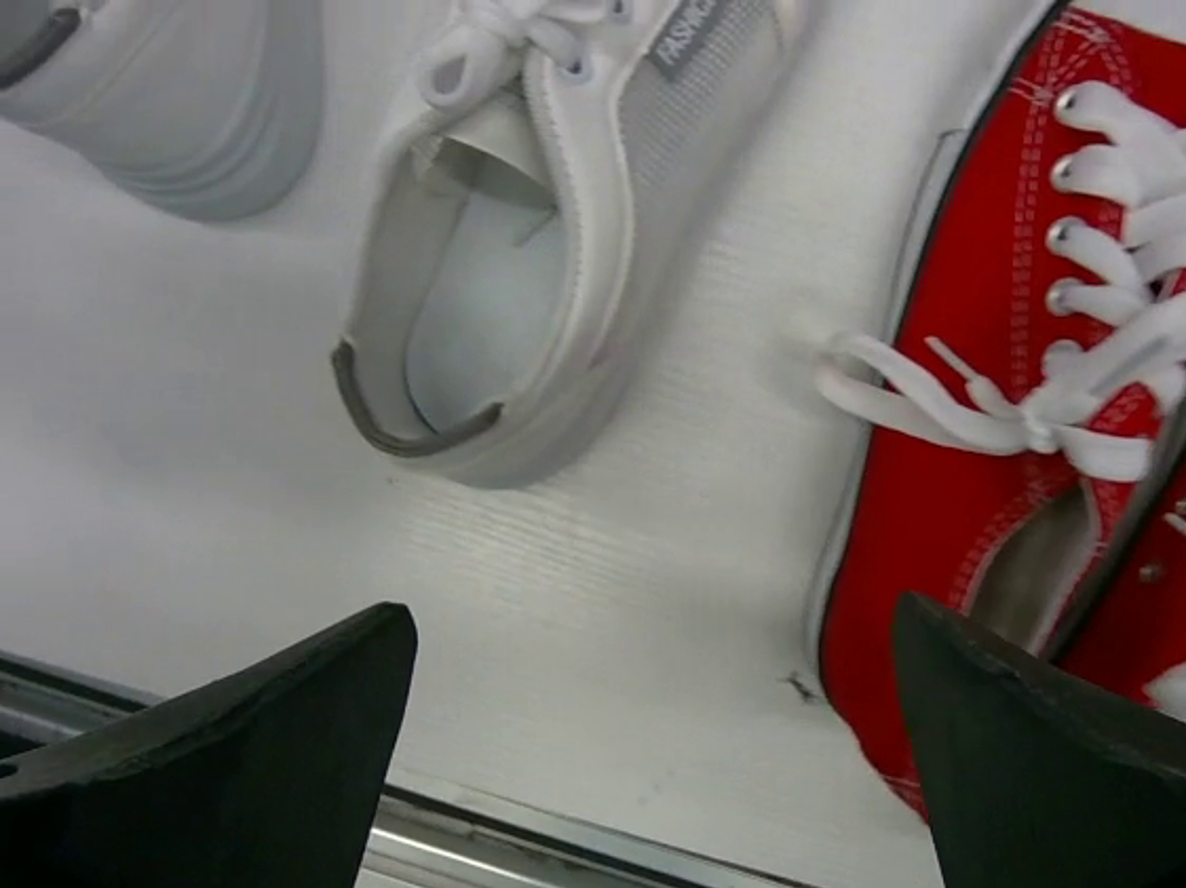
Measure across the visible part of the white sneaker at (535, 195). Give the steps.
Physical span ≈ 7.5 cm
Endpoints: (391, 123), (666, 261)
Span in pixels = √((666 − 391)² + (261 − 123)²) = 308 px
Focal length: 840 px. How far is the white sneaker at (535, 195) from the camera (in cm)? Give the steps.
Depth = focal length × physical span ÷ span in pixels = 840 × 7.5 ÷ 308 = 20.5 cm
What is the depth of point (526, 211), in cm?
26.1
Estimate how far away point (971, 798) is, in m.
0.109
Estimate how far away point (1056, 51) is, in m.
0.209
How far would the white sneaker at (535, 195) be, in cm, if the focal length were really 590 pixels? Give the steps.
Depth = focal length × physical span ÷ span in pixels = 590 × 7.5 ÷ 308 = 14.4 cm
